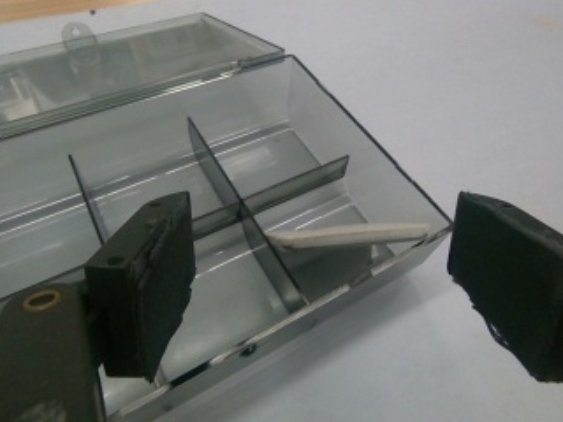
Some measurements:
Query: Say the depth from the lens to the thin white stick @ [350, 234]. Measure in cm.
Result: 13.9 cm
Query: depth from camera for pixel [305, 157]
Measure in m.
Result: 0.220 m
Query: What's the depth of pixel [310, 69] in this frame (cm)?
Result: 27.3 cm
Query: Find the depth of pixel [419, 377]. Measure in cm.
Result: 15.8 cm
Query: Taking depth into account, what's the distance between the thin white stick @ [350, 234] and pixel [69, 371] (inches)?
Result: 4.1 in
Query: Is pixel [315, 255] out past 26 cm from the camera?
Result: No
